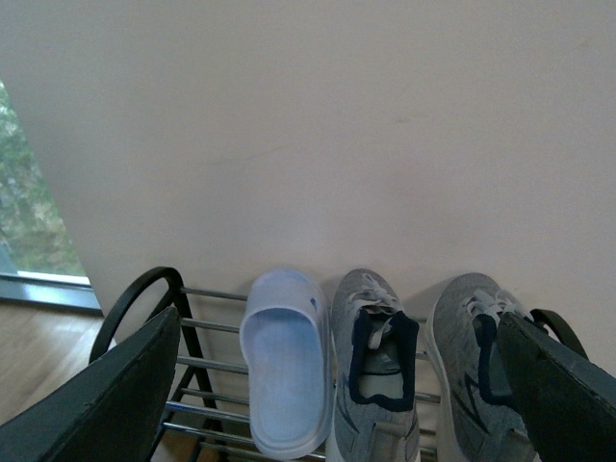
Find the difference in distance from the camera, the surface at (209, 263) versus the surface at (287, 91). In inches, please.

The gap is 5.1 inches.

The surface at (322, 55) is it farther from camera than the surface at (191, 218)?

No

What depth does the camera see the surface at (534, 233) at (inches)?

17.3 inches or so.

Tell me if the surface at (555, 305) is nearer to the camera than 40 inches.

Yes

